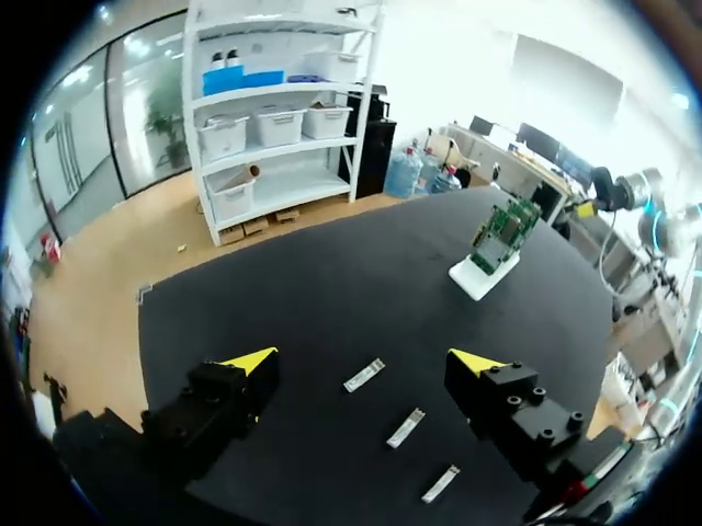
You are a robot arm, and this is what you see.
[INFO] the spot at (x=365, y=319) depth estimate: 32.1 cm
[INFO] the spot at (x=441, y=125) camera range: 239.9 cm
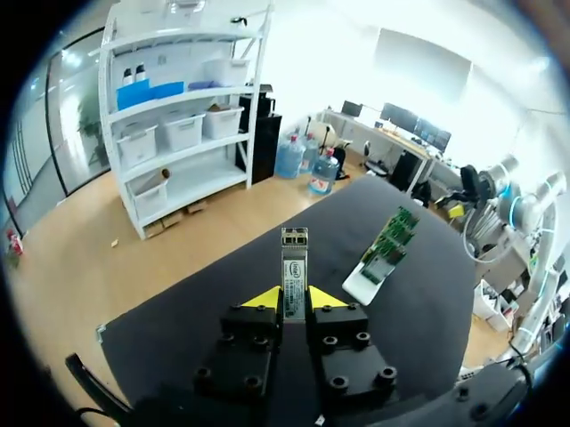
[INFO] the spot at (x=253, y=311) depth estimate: 8.0 cm
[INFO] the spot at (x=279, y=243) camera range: 45.9 cm
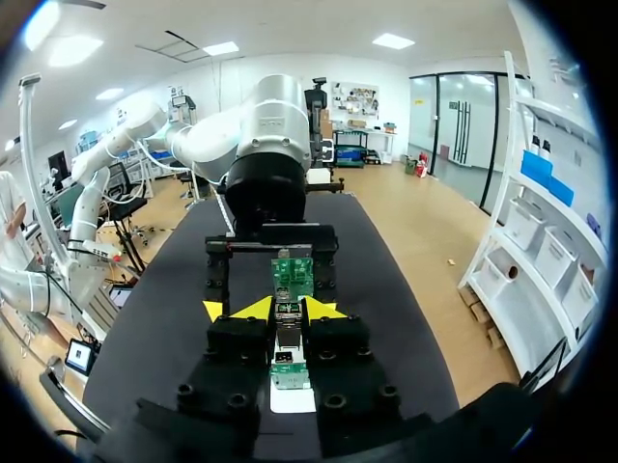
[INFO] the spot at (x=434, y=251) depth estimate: 158.8 cm
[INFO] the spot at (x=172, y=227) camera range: 218.3 cm
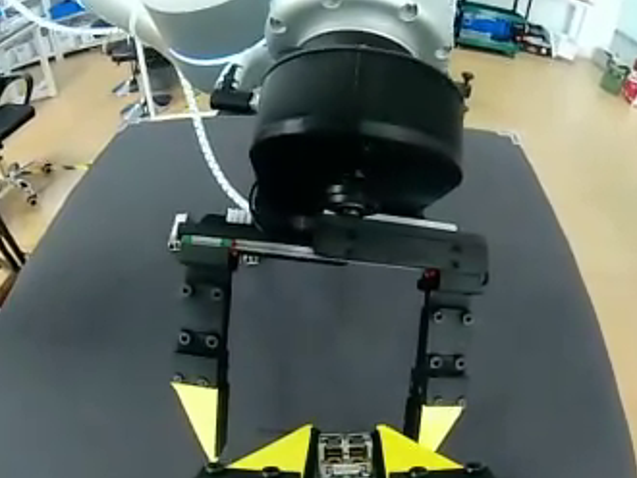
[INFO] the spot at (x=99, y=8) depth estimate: 31.5 cm
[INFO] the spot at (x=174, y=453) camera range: 27.7 cm
